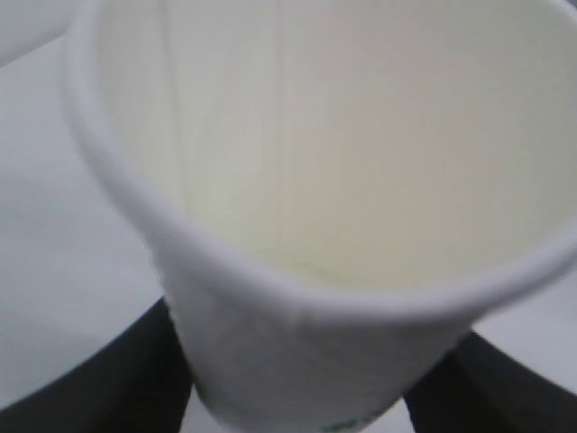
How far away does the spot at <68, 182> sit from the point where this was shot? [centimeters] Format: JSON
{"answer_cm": 34.1}

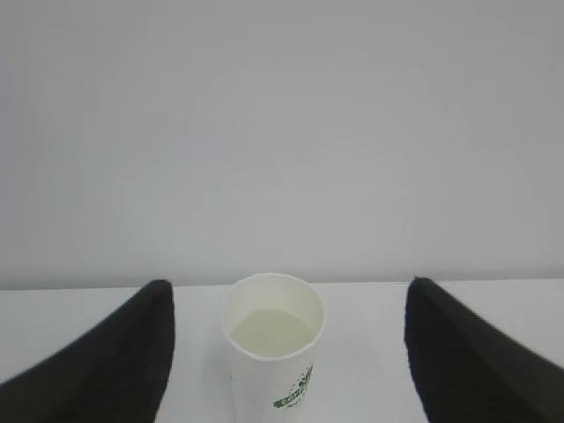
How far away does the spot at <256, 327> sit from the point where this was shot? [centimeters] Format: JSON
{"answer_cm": 35.5}

